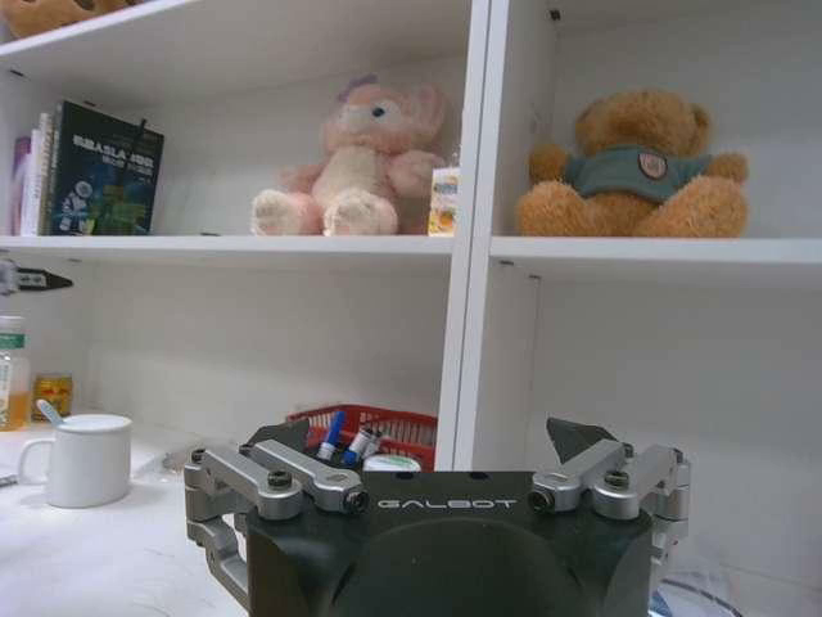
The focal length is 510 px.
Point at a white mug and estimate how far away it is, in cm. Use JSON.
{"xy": [89, 458], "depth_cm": 60.6}
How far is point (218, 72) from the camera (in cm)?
89.0
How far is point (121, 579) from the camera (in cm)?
46.2
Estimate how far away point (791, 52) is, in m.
0.579
